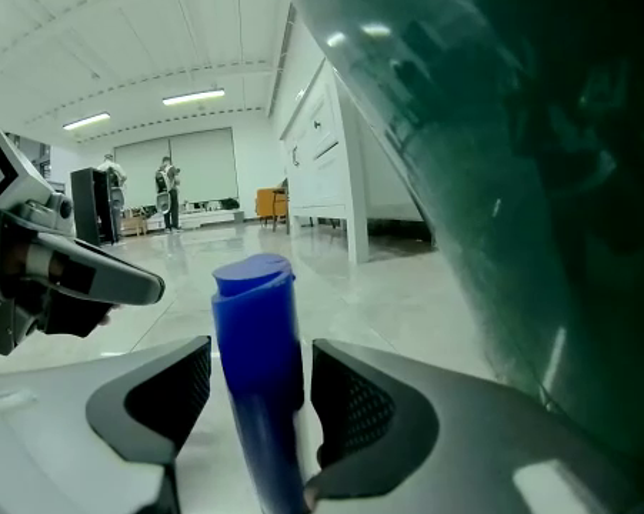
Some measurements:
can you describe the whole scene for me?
a gripper is holding a blue cylinder-shaped object up close, with another robotic part on the left and a big shiny dark green surface on the right. behind them is a bright room with a glossy pale floor, white furniture with drawers and an orange piece of furniture. two people are standing toward the back near a tall black object.
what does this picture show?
it's a wrist camera view of a robot gripper gripping something blue in a large, bright indoor room with people in the background.
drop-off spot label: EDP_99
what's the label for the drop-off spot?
the drop-off spot is labelled EDP_99.
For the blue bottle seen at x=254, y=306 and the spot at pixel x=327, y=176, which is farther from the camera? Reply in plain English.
I think the spot at pixel x=327, y=176.
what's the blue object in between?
the two gripper fingers
